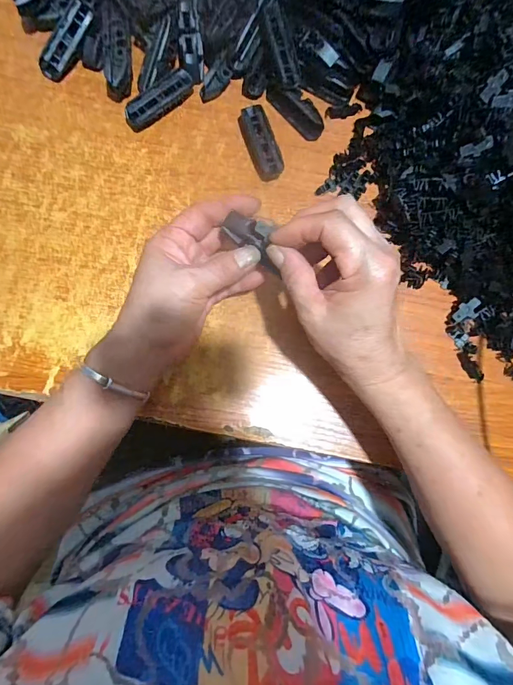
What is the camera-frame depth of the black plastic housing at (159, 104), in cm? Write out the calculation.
Edges: (127, 123), (191, 77)
Real size parallel to the image plane: about 7.6 cm
Apparent size = sqrt((191 - 127)^2 + (123 - 77)^2) = 79 px
Focal length: about 390 px
Distance from the camera = focal length * real size / apparent size = 390 * 7.6 / 79 = 37.5 cm
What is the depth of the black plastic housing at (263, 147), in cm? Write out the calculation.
Edges: (246, 107), (275, 179)
Real size parallel to the image plane: about 7.5 cm
Apparent size = sqrt((275 - 246)^2 + (179 - 107)^2) = 78 px
Distance from the camera = focal length * real size / apparent size = 390 * 7.5 / 78 = 37.5 cm
